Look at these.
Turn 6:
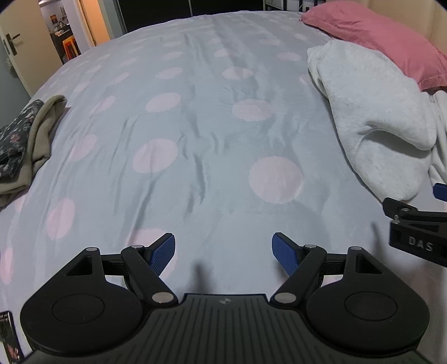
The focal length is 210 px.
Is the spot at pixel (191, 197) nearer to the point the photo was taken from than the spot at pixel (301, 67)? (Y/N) Y
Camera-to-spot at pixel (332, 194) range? 8.8 inches
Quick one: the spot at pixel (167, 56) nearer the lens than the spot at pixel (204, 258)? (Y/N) N
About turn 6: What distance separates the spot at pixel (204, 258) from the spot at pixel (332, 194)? 6.4 inches
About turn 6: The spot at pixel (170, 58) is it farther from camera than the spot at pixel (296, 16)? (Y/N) N
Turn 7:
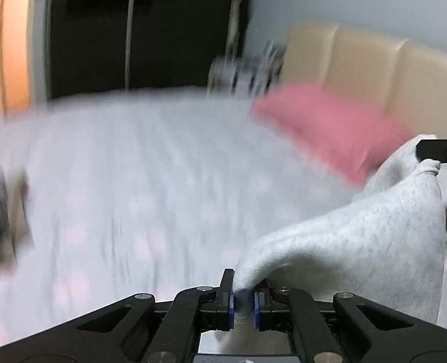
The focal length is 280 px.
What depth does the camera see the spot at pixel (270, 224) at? 24.5 inches
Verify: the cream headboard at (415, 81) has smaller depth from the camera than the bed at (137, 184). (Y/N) N
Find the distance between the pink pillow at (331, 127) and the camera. 37.9 inches
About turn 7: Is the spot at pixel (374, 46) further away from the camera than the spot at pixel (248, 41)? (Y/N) N
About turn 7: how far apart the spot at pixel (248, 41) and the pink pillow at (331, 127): 64.9 inches
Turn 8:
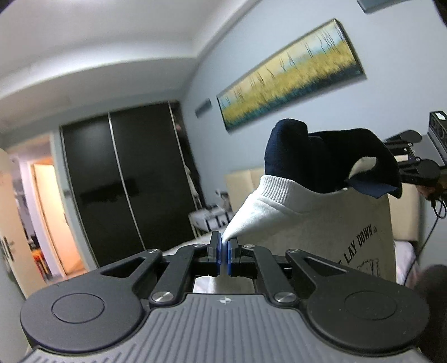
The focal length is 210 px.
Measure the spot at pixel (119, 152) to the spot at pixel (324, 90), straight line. 90.1 inches
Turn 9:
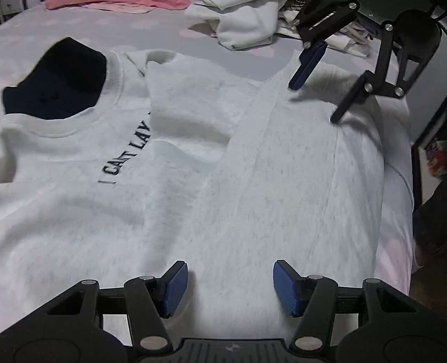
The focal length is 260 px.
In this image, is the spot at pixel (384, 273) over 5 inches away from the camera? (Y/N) Y
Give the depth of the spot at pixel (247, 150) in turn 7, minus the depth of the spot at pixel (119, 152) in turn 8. -53.7 inches
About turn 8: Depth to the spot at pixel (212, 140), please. 91.3 inches
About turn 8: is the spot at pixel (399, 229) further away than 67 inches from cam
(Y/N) N
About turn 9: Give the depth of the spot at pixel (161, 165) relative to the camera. 8.5 inches
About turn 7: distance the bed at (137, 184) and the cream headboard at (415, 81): 42.4 inches
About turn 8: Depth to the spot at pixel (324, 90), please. 42.0 inches
